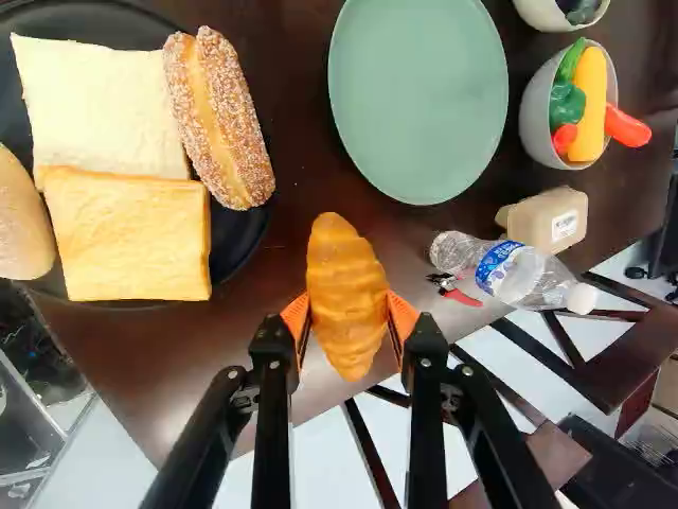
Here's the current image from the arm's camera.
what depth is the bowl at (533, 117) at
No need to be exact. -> 13 in
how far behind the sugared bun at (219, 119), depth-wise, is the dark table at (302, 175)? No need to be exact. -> 4 in
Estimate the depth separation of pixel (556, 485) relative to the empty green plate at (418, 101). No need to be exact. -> 5 in
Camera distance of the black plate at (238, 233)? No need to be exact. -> 10 in
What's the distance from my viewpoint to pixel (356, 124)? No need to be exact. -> 11 in
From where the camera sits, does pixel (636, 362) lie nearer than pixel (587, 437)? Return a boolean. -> True
